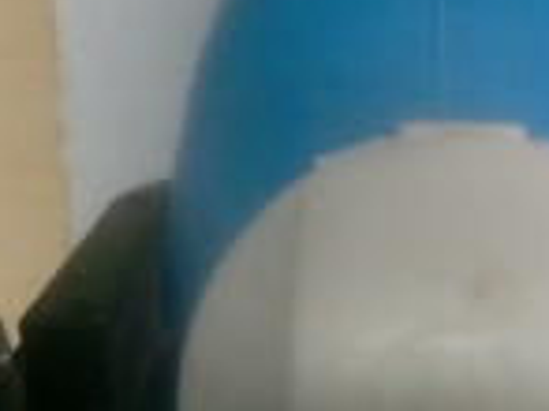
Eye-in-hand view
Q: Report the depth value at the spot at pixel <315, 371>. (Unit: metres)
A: Seen from the camera, the spot at pixel <315, 371> lies at a depth of 0.06 m.
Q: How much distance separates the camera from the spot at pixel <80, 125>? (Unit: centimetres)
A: The spot at pixel <80, 125> is at a depth of 42 cm.
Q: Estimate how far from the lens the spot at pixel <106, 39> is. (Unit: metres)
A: In this image, the depth of the spot at pixel <106, 39> is roughly 0.42 m.
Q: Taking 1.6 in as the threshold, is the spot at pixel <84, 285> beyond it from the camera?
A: Yes.
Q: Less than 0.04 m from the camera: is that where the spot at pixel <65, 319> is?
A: No.
